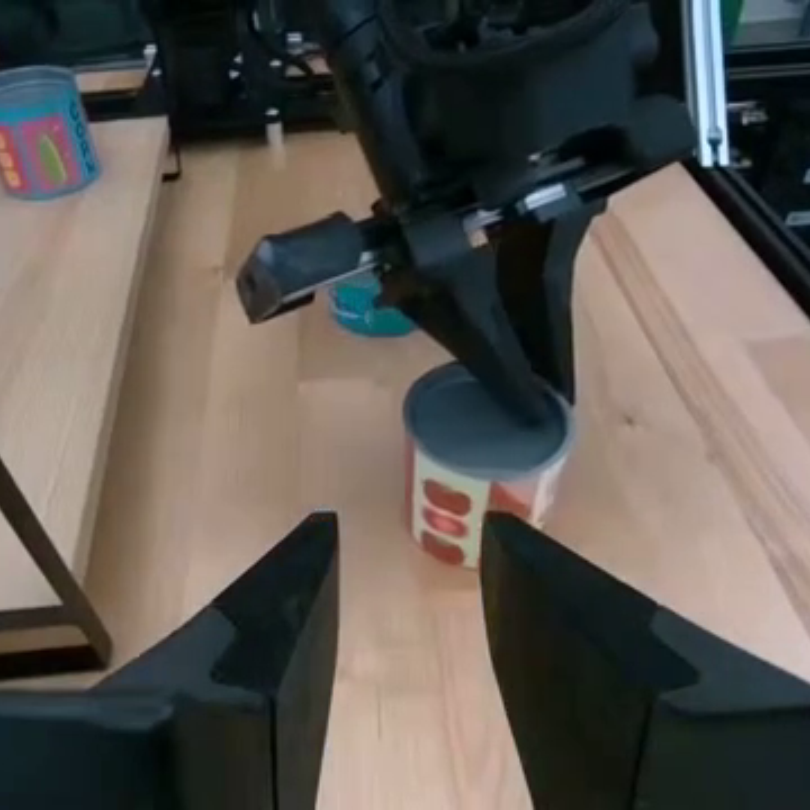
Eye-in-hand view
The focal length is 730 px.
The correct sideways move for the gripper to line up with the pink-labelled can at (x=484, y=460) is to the right.
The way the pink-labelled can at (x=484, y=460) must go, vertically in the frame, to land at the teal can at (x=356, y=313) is up.
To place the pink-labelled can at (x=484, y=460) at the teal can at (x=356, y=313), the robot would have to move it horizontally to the left in the image.
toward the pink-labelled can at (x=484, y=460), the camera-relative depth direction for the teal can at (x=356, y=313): closer
